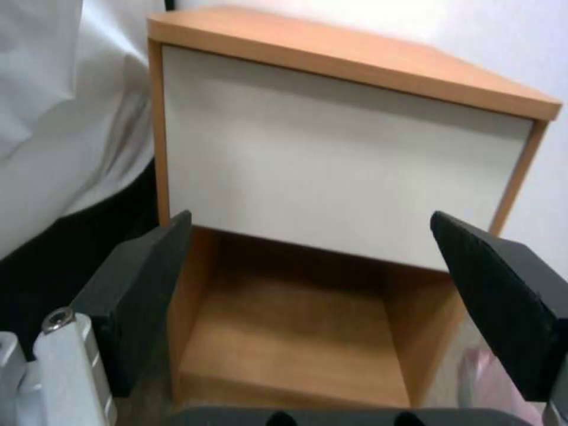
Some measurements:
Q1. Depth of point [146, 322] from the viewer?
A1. Approximately 8.8 cm.

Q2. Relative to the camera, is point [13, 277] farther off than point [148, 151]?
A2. No.

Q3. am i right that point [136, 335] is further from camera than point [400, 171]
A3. No.

